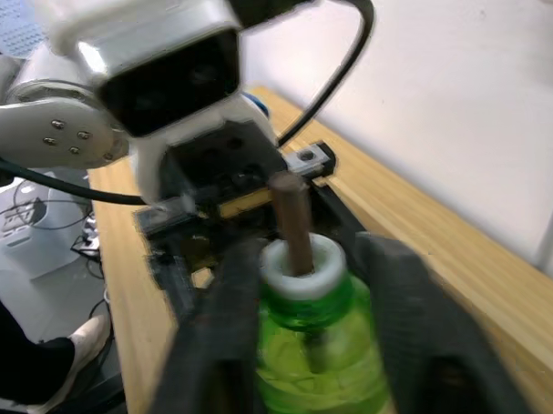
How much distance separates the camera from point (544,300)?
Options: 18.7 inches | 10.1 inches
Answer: 10.1 inches
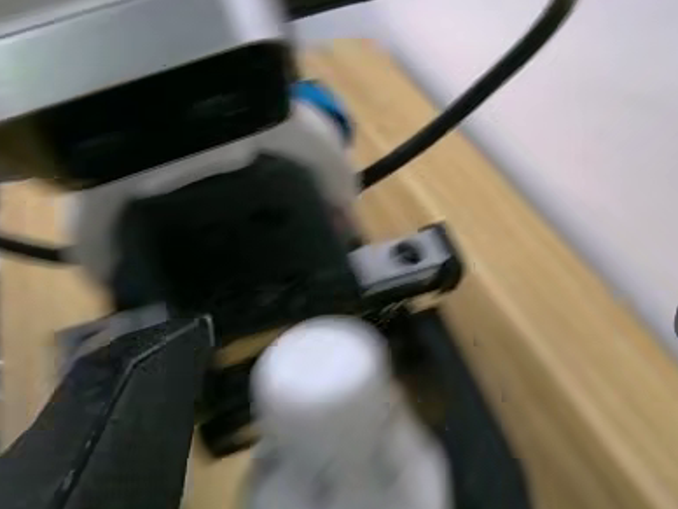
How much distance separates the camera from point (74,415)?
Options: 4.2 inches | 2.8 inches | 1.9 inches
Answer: 2.8 inches
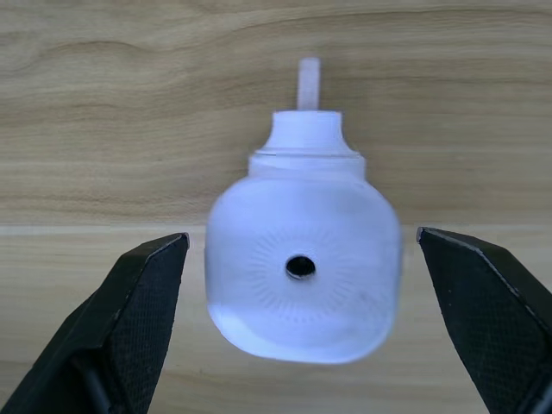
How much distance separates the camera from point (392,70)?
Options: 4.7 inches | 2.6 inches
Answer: 4.7 inches
